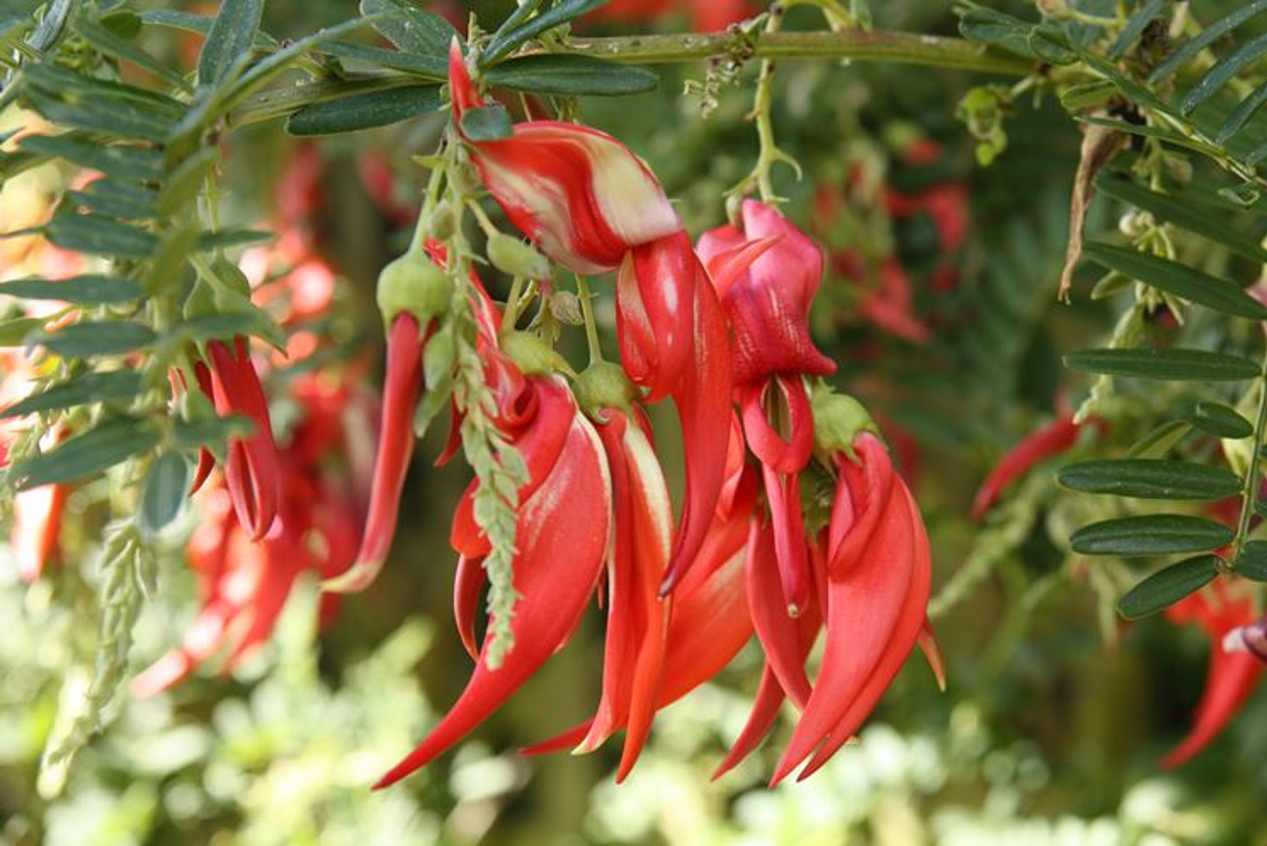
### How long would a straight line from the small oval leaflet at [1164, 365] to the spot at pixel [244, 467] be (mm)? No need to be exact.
Looks like 131 millimetres.

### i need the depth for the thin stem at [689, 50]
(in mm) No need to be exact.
Maybe 355 millimetres.

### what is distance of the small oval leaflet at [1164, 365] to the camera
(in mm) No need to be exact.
364 millimetres, roughly.

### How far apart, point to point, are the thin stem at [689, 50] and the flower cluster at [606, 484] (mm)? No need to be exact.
Best guess: 71 millimetres.

